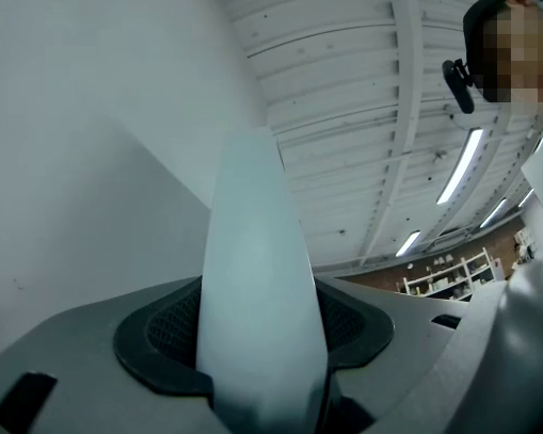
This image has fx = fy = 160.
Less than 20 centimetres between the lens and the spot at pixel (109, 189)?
Yep
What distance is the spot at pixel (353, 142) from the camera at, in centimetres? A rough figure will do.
About 153 centimetres from the camera.
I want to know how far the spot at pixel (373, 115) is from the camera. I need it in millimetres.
The spot at pixel (373, 115) sits about 1265 millimetres away.
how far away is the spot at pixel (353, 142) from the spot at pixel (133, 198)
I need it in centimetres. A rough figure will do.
About 190 centimetres, straight-line.
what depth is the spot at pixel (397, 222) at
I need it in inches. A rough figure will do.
That's 114 inches.
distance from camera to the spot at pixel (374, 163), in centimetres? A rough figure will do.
I'd say 172 centimetres.
